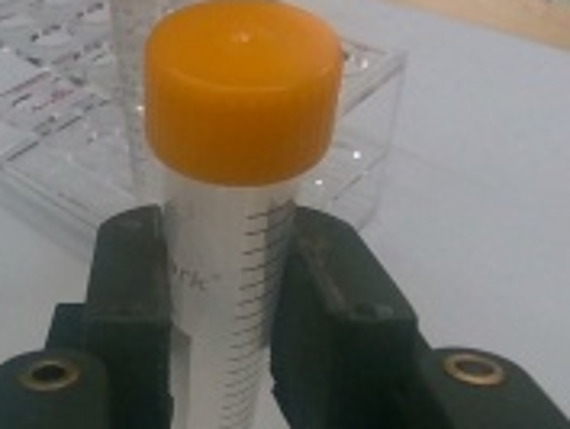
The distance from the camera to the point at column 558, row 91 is thirty-eight centimetres.
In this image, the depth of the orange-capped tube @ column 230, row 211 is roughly eight centimetres.
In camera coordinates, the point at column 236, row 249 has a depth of eight centimetres.
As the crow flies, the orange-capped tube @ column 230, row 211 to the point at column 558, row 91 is thirty-four centimetres.
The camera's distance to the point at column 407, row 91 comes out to thirty-eight centimetres.
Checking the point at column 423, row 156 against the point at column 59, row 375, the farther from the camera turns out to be the point at column 423, row 156.
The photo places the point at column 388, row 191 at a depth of thirty-one centimetres.
